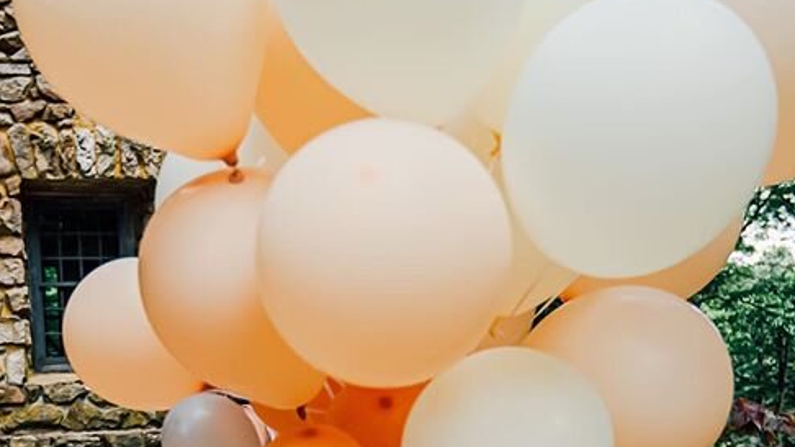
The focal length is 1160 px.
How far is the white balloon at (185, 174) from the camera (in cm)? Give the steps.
Edges: (154, 209), (225, 165)
Actual span ≈ 11.2 cm
Apparent span = √((225 − 154)² + (209 − 165)²) = 84 px
Depth = focal length × actual span ÷ apparent span = 1160 × 11.2 ÷ 84 = 154.7 cm
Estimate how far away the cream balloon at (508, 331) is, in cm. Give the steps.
Edges: (476, 350), (532, 312)
Actual span ≈ 7.2 cm
Apparent span = √((532 − 476)² + (350 − 312)²) = 68 px
Depth = focal length × actual span ÷ apparent span = 1160 × 7.2 ÷ 68 = 122.8 cm
